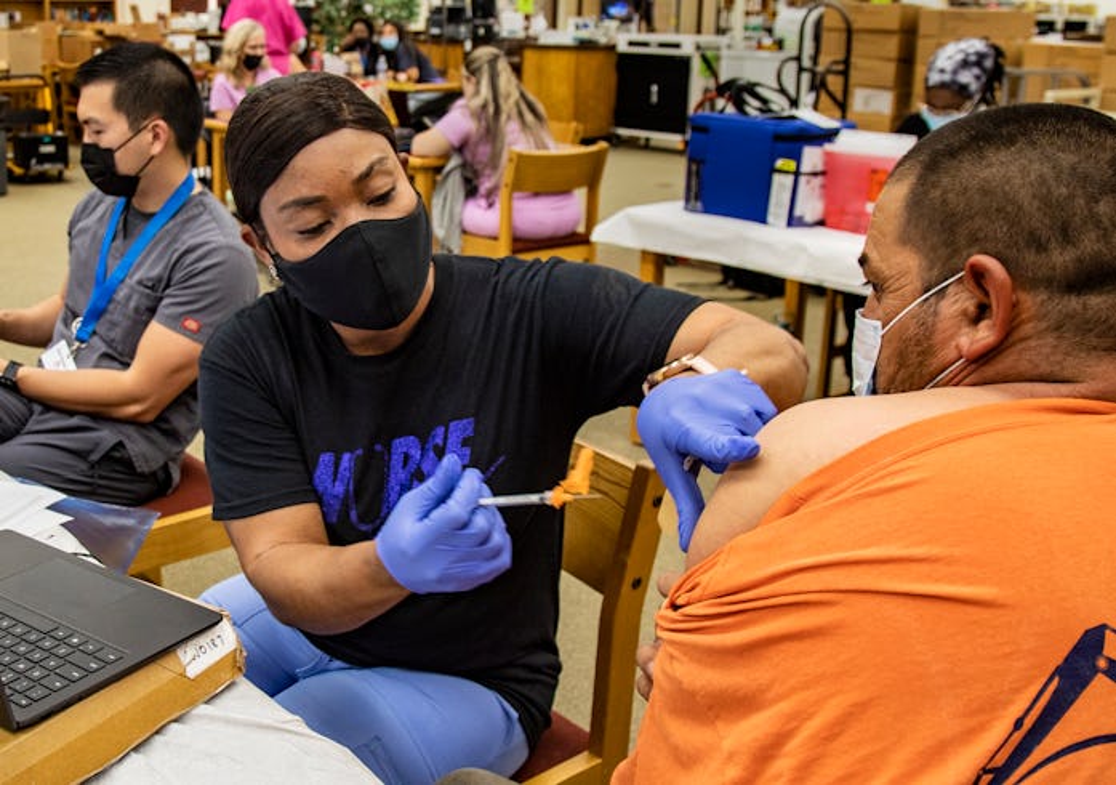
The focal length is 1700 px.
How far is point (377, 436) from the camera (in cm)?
177.9
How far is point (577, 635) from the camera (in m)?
2.878
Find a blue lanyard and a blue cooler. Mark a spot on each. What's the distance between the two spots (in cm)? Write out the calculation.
Blue lanyard: at (128, 257), depth ≈ 242.5 cm
Blue cooler: at (758, 167), depth ≈ 349.9 cm
Gap in the image plane ≈ 105.6 cm
Depth gap = 349.9 − 242.5 = 107.4 cm
Distance = √(gap in the image plane² + depth gap²) = √(105.6² + 107.4²) = 150.6 cm
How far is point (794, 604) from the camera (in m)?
1.175
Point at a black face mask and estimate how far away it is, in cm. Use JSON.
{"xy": [365, 273], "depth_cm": 175.3}
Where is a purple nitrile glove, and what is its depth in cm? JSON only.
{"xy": [700, 433], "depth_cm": 141.8}
